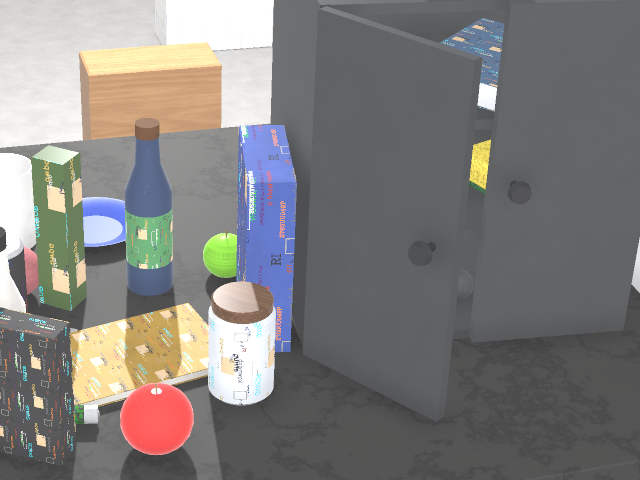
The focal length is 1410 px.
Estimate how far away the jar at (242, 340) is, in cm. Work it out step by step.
Actual size ≈ 14.0 cm
Opposite edges: (242, 282), (242, 404)
Size in the image = 404 - 282 = 122 px
Distance = focal length * actual size / size in the image = 1410 * 14.0 / 122 = 161.8 cm
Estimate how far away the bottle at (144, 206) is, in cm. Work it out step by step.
Actual size ≈ 5.7 cm
Opposite edges: (125, 207), (171, 206)
Size in the image = sqrt((171 - 125)^2 + (207 - 206)^2) = 46 px
Distance = focal length * actual size / size in the image = 1410 * 5.7 / 46 = 174.7 cm
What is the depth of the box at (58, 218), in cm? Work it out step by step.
Actual size ≈ 21.1 cm
Opposite edges: (55, 147), (62, 308)
Size in the image = sqrt((62 - 55)^2 + (308 - 147)^2) = 161 px
Distance = focal length * actual size / size in the image = 1410 * 21.1 / 161 = 184.8 cm
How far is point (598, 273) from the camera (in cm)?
174.1
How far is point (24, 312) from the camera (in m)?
1.48
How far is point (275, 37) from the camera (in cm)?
178.7
